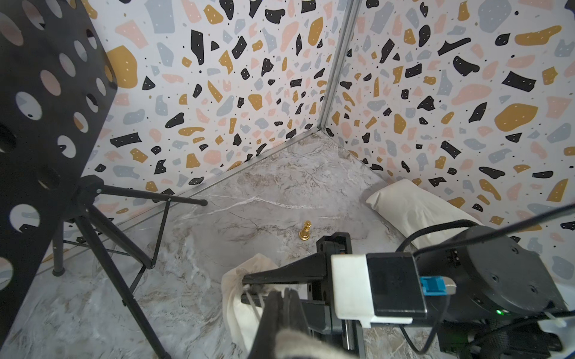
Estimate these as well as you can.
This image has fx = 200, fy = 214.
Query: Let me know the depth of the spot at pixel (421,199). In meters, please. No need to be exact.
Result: 0.55 m.
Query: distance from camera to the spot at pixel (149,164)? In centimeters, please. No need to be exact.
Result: 50 cm.
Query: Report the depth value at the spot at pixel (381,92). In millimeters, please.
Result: 655 mm.
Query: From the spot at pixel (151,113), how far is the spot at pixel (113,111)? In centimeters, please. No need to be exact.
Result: 6 cm.
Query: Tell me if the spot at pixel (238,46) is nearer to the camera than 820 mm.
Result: Yes.
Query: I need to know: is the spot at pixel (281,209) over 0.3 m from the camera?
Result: Yes.
